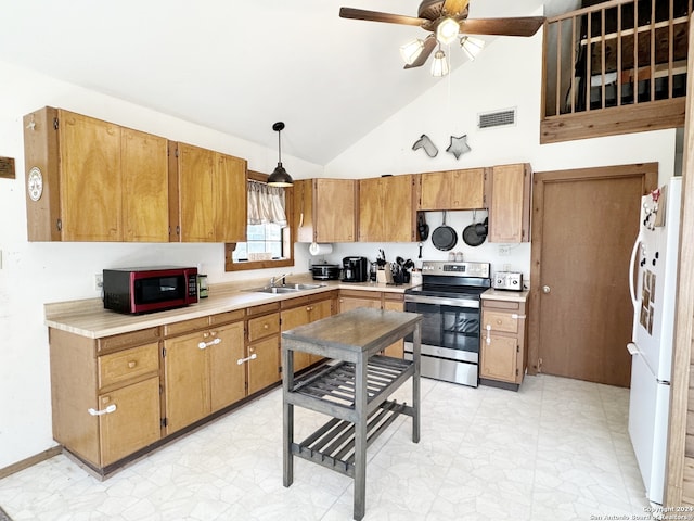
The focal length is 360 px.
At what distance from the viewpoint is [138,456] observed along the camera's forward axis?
92.3 inches

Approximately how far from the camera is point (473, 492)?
6.81 feet

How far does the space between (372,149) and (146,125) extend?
2676 millimetres

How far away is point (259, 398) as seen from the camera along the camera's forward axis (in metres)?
3.26

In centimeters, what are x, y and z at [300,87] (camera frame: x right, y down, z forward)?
(-42, -159, 329)

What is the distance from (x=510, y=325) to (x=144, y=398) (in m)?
3.04

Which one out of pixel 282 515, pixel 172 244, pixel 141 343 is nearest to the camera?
pixel 282 515

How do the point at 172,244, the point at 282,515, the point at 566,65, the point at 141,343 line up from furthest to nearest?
1. the point at 566,65
2. the point at 172,244
3. the point at 141,343
4. the point at 282,515

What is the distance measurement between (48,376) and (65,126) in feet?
5.29

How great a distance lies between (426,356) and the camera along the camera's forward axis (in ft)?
12.2

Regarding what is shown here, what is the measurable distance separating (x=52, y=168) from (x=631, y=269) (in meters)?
3.57

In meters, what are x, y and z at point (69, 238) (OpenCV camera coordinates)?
(-1.65, -0.13, 2.13)

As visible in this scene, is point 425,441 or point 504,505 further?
point 425,441

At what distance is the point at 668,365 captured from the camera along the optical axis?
183 cm

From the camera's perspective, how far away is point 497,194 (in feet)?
11.8

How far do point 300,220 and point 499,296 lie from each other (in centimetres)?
239

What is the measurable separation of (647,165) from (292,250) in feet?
12.1

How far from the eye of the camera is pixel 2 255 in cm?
218

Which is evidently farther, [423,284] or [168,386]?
[423,284]

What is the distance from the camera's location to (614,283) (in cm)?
351

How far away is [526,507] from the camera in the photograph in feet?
6.41

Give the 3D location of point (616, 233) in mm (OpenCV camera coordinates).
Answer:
(2615, -258, 3484)

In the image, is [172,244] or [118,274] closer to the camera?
[118,274]
